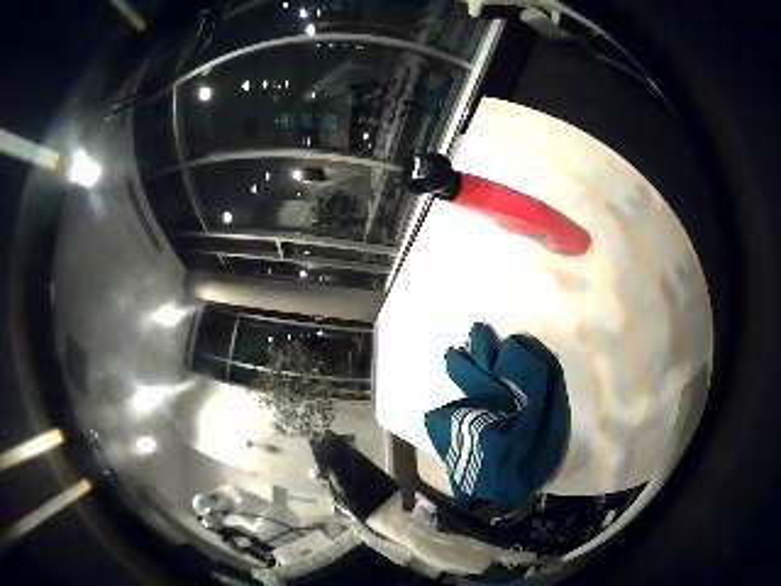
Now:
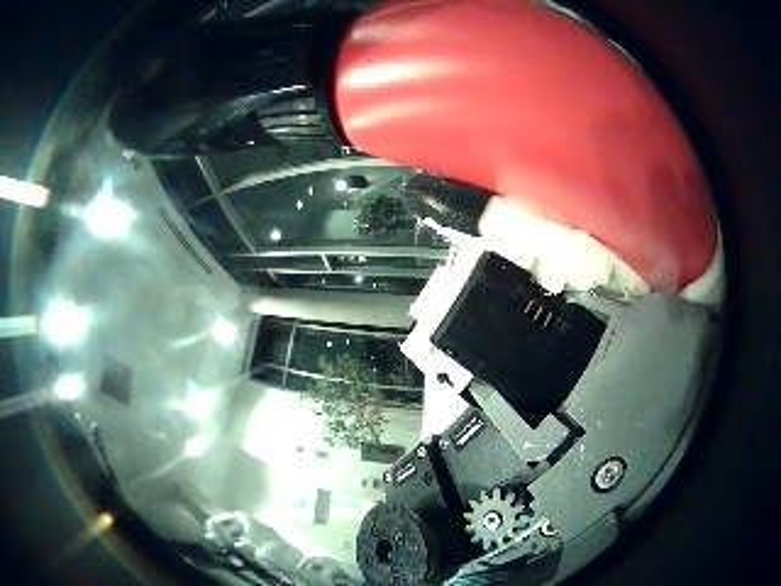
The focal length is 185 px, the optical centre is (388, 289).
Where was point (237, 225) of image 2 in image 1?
[195, 202]
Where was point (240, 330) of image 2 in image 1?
[183, 317]
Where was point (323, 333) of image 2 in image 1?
[267, 323]
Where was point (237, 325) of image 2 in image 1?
[181, 311]
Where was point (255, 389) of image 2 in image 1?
[197, 382]
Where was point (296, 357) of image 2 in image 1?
[240, 349]
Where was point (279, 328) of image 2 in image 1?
[222, 316]
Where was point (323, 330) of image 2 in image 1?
[267, 321]
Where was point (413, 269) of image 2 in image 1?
[362, 263]
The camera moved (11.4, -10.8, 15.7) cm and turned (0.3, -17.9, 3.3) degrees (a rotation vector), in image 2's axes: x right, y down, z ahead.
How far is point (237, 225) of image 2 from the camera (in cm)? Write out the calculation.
Match in image 1: (195, 202)
Lens distortion: too large to triangulate
Depth ≈ 227.0 cm
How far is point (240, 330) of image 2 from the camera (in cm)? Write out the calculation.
Match in image 1: (183, 317)
Lens distortion: too large to triangulate
Depth ≈ 335.5 cm
